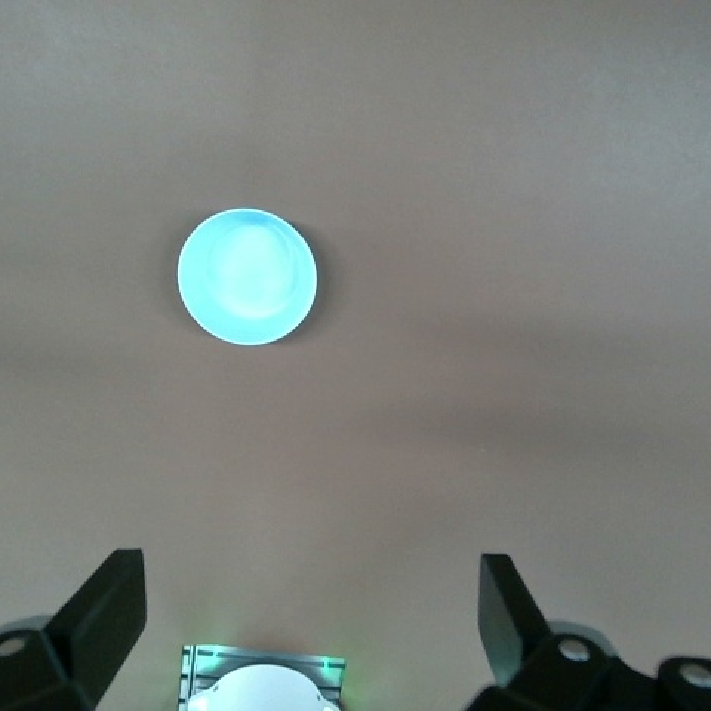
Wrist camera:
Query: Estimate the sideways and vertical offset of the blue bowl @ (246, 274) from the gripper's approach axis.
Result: Left: 8.7 centimeters / up: 9.3 centimeters.
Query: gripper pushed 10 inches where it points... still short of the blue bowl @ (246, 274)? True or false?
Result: True.
